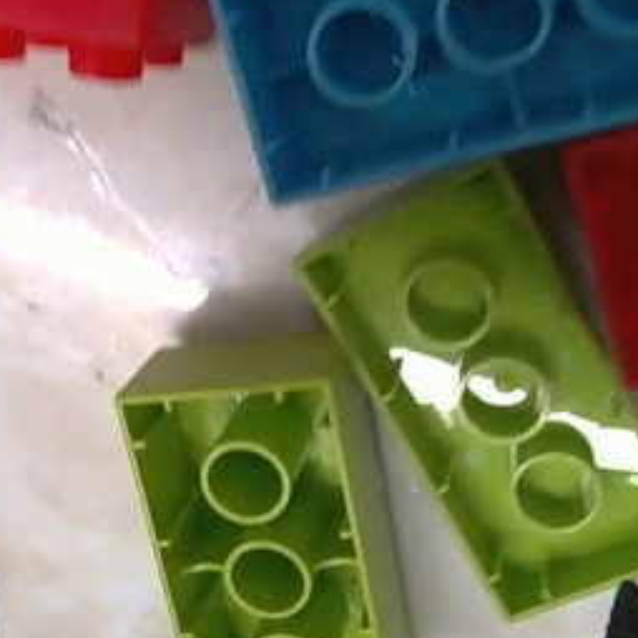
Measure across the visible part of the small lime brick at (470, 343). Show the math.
Physical size ≈ 6.3 cm
Endpoints: (396, 208), (604, 587)
Apparent size = √((604 − 396)² + (587 − 208)²) = 432 px
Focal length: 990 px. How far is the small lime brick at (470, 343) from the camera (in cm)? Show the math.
Distance from the camera = focal length × physical size ÷ apparent size = 990 × 6.3 ÷ 432 = 14.4 cm
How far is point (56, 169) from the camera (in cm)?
15.6
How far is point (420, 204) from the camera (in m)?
0.135
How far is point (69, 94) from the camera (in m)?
0.151
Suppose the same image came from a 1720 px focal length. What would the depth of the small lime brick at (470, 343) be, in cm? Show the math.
Distance from the camera = focal length × physical size ÷ apparent size = 1720 × 6.3 ÷ 432 = 25.1 cm
